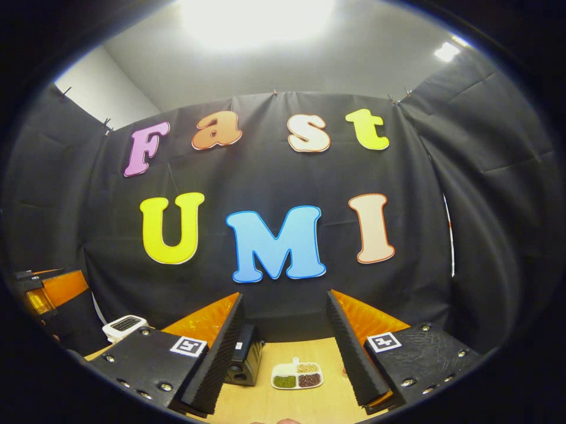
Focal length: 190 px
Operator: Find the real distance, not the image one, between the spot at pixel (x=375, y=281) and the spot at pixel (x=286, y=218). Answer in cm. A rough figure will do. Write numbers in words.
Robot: Forty-five centimetres
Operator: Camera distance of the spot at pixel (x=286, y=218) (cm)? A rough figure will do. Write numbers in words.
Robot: Sixty-eight centimetres
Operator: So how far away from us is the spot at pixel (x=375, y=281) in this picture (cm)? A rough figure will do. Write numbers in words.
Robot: Sixty-four centimetres
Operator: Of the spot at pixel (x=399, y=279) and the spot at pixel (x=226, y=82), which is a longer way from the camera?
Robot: The spot at pixel (x=226, y=82)
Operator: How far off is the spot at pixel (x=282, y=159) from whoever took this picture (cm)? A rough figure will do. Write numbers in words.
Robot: Seventy-three centimetres
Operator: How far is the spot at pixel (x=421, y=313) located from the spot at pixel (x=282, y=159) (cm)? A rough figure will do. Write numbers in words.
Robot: One hundred three centimetres
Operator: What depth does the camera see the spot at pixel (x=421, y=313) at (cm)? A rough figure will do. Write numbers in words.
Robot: Fifty-eight centimetres
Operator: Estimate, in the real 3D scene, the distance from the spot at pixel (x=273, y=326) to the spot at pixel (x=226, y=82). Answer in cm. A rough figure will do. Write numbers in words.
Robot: Two hundred twenty-nine centimetres
